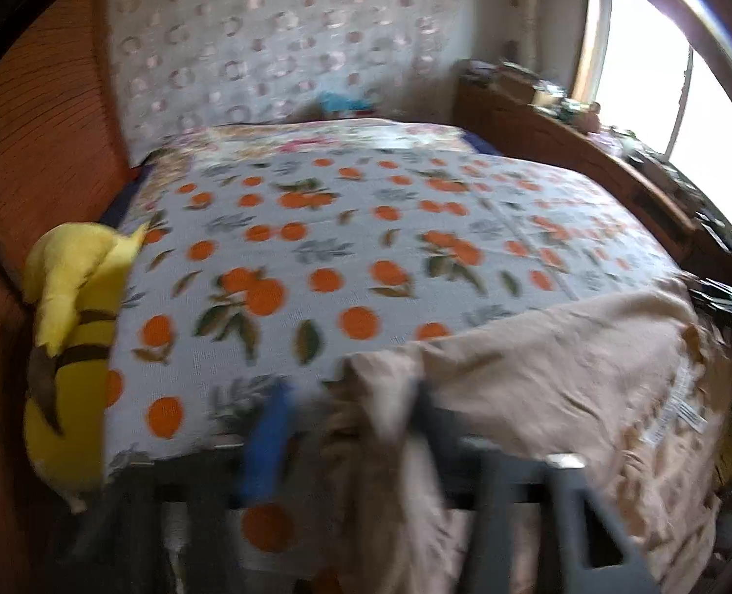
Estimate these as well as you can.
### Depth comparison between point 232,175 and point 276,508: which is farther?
Point 232,175.

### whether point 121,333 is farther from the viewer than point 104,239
No.

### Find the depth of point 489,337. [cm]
12.9 centimetres.

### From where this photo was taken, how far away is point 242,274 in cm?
16.1 centimetres.

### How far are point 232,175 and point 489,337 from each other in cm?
25.0 centimetres.

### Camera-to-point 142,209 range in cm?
53.5 centimetres.

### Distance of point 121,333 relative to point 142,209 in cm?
60.5 centimetres.

